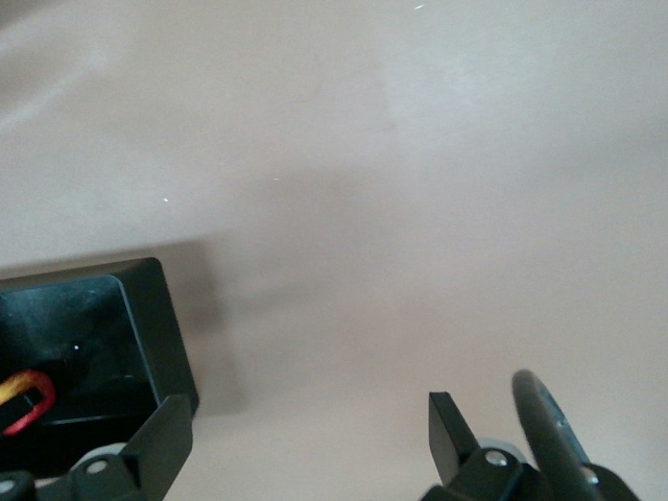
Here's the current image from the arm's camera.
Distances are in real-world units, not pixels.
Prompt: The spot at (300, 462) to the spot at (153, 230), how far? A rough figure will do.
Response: 39 cm.

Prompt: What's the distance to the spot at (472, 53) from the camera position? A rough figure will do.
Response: 43 cm.

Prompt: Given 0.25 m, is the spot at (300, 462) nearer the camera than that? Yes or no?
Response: No.

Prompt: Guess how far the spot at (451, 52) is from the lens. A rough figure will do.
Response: 43 cm.

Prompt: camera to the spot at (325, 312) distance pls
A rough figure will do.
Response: 52 cm.

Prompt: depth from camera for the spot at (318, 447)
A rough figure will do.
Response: 58 cm.

